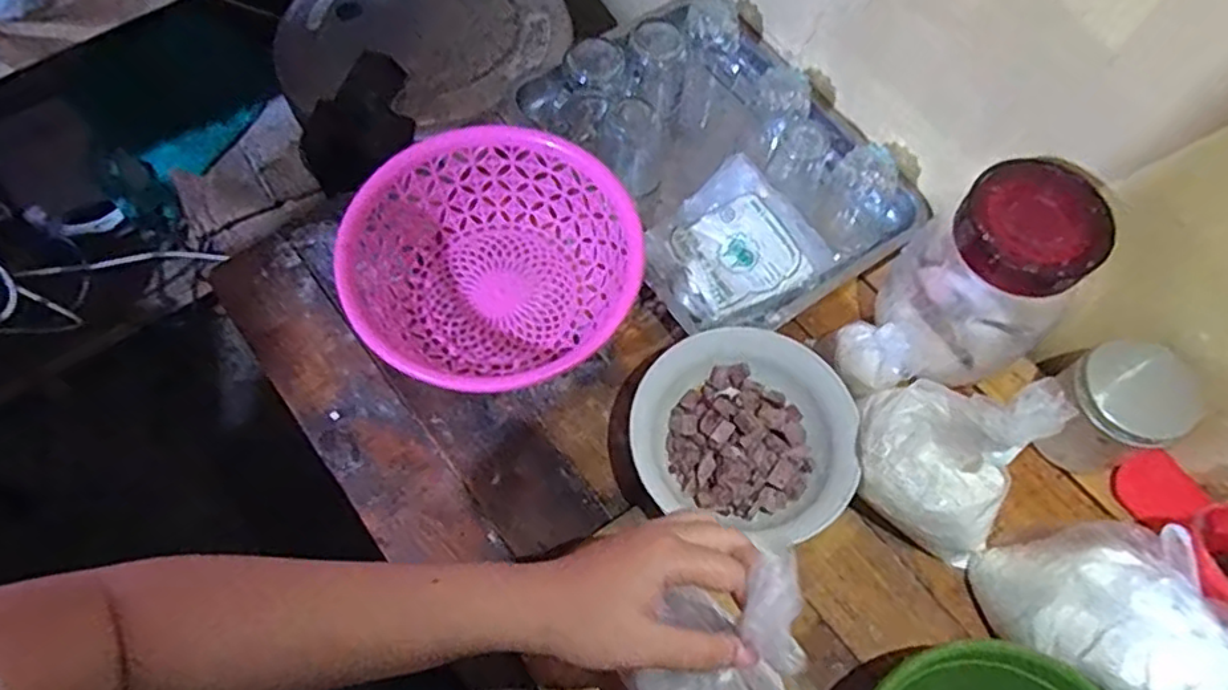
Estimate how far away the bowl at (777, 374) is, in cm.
63.7
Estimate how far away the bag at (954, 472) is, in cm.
57.0
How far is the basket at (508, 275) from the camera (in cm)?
68.1
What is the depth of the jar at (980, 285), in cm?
61.7
